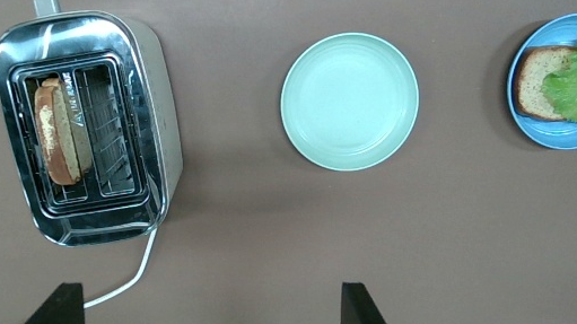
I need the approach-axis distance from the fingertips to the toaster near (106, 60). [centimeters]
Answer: 28.7 cm
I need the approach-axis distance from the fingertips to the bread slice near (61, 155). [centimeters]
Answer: 25.4 cm
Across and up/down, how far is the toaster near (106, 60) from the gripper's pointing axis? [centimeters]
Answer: left: 12.7 cm; up: 10.5 cm
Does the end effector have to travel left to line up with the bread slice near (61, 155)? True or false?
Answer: true
